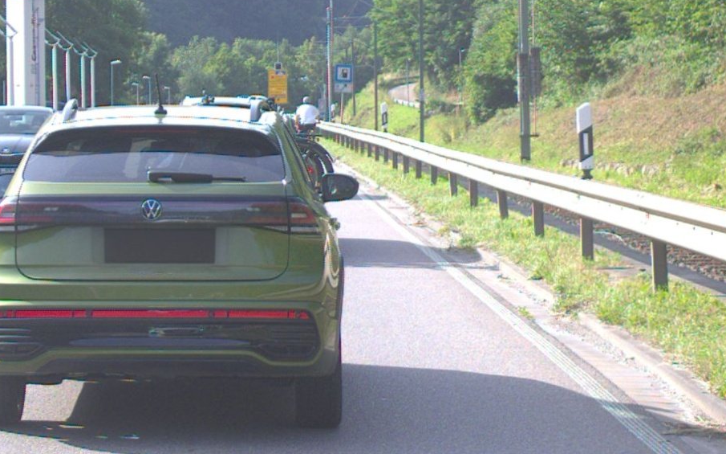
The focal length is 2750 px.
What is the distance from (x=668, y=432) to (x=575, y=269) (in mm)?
9715

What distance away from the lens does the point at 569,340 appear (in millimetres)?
17841

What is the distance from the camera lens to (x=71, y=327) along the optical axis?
38.3 ft

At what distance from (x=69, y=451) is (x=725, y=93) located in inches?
2540

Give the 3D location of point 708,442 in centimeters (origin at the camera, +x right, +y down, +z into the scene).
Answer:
(159, 98, 1274)

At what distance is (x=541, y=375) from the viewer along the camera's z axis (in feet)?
51.0

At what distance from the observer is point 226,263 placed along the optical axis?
1184 cm

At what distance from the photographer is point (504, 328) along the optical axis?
1871 centimetres

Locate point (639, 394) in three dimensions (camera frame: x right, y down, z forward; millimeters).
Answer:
(1466, 883, 14664)

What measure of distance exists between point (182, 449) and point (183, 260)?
0.95 m

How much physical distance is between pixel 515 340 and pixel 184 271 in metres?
6.36

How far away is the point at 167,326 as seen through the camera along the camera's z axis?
459 inches

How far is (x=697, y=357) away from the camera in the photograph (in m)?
15.6

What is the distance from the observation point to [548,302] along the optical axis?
2115cm

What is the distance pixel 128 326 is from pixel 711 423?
337 centimetres

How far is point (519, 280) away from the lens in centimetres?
2406

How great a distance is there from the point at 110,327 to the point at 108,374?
0.68 ft

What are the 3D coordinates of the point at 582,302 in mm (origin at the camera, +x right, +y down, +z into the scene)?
(1582, 542, 19951)
